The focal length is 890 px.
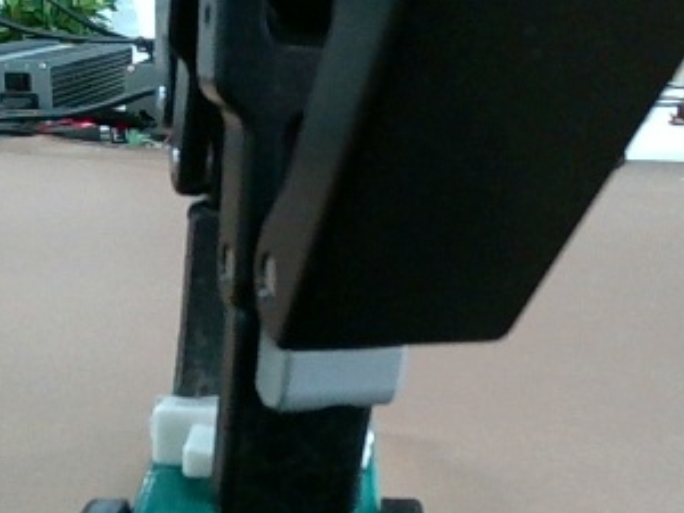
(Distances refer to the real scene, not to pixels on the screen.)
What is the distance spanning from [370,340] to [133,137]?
57.3 cm

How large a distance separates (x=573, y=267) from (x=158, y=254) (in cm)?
18.7

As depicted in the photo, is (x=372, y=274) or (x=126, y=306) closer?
(x=372, y=274)

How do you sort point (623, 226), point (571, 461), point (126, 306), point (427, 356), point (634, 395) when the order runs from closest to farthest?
1. point (571, 461)
2. point (634, 395)
3. point (427, 356)
4. point (126, 306)
5. point (623, 226)

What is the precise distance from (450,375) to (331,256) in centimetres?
19.0

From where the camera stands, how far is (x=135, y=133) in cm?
65.6

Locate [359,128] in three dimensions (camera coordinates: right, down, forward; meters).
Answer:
(0.002, -0.013, 0.090)

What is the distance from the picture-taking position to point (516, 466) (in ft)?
0.758

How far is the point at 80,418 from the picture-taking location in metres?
0.248

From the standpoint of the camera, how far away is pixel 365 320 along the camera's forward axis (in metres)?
0.108

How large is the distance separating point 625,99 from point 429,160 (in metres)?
0.021

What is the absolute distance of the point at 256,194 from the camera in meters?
0.114

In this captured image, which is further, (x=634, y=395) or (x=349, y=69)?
(x=634, y=395)

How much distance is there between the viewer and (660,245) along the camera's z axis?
1.429 ft

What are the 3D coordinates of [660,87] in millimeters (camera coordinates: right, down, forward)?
(33, -17, 92)

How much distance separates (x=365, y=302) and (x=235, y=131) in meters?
0.028

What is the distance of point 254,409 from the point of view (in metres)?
0.124

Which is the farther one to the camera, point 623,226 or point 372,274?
point 623,226

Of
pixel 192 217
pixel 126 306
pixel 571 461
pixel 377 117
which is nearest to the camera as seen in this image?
pixel 377 117

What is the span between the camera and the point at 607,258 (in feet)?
1.351

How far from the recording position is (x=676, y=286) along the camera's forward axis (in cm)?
37.8

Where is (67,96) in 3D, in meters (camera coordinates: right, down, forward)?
(-0.228, -0.133, 0.729)

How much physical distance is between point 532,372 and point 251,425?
17.8 centimetres
